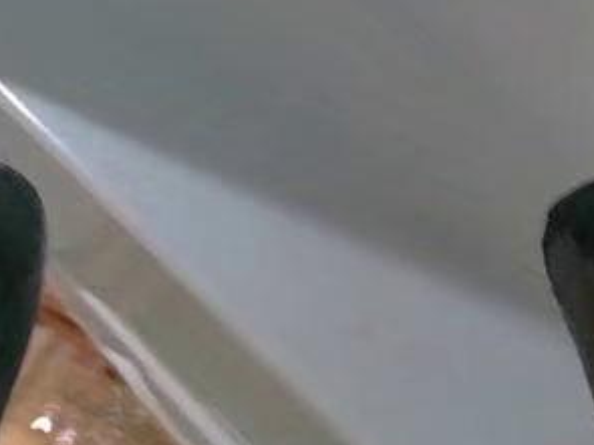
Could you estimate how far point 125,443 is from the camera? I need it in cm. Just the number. 78.4
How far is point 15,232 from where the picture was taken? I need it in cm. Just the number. 8.6
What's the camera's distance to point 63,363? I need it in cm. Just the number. 81.4
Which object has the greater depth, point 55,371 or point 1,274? point 55,371
